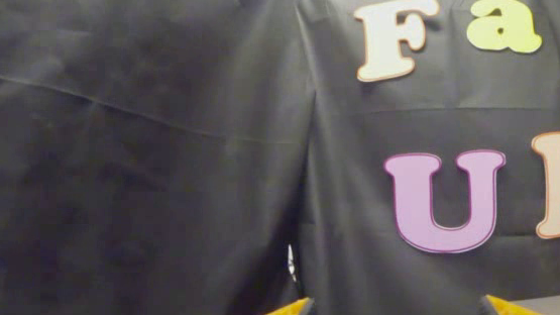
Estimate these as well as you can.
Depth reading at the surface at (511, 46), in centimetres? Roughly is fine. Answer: Maybe 61 cm.
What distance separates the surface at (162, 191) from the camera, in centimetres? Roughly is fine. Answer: It's 46 cm away.
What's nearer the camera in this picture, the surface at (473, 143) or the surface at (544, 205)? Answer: Closer: the surface at (544, 205)
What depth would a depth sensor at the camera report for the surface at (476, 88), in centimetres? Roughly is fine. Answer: I'd estimate 61 cm.
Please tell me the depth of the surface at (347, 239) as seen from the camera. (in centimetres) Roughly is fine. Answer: That's 66 cm.
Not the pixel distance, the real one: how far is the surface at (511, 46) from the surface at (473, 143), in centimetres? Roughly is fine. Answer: Approximately 32 cm.
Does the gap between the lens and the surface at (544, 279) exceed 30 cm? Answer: yes
